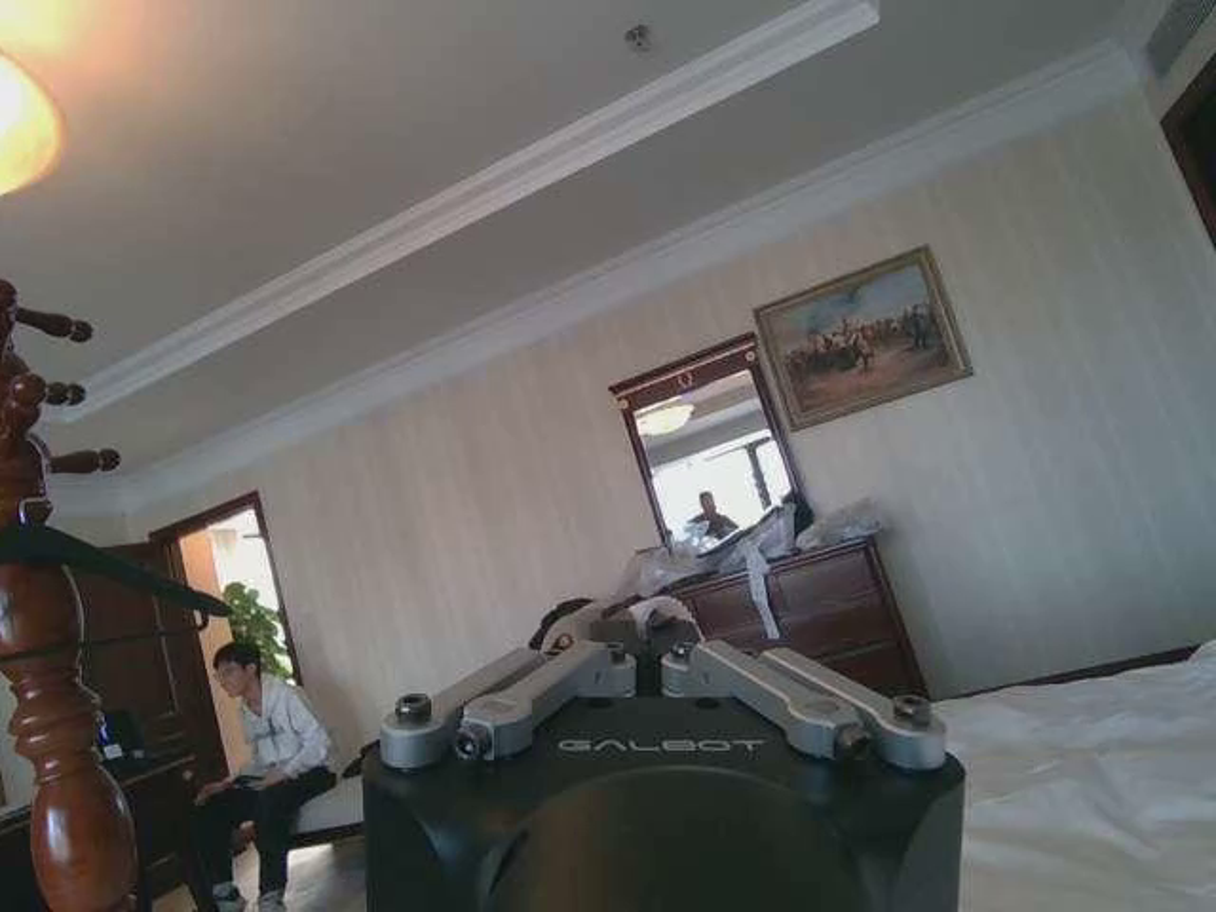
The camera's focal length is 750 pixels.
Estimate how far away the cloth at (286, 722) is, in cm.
356.0
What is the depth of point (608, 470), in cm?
380.1
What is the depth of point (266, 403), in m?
4.334
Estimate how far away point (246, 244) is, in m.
2.890
